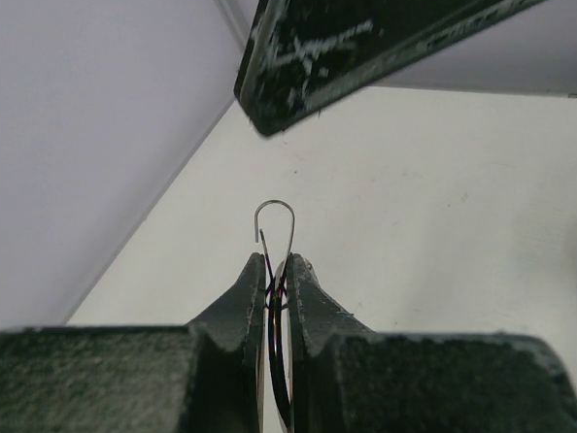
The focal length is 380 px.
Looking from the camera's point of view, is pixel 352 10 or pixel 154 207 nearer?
pixel 352 10

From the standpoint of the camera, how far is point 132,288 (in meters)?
0.652

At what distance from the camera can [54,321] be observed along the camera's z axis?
672 mm

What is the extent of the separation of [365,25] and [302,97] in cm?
2.1

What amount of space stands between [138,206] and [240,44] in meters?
0.436

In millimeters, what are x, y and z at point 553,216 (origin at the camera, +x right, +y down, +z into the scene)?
(320, -1, 463)

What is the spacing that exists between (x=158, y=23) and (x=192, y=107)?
0.171 m

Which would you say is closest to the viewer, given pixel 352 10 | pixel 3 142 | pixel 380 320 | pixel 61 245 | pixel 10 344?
pixel 10 344

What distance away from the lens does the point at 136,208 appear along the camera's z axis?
75.4cm

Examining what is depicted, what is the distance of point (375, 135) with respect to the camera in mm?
641

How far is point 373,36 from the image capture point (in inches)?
3.41

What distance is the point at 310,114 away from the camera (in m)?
0.094

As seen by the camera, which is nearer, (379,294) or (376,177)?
(379,294)

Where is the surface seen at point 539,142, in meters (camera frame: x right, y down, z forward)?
(0.345, -0.102, 0.524)

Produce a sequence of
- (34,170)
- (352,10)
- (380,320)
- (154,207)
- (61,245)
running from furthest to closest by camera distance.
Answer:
1. (154,207)
2. (61,245)
3. (34,170)
4. (380,320)
5. (352,10)

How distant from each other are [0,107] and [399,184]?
597mm

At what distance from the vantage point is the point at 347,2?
84mm

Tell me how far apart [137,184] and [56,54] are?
0.259 meters

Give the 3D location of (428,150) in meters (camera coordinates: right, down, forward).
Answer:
(0.214, -0.100, 0.583)

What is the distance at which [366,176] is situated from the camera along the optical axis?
0.600 meters

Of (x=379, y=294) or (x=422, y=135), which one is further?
(x=422, y=135)

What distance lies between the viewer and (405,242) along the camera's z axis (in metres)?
0.515

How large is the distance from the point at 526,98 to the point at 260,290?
0.626 m
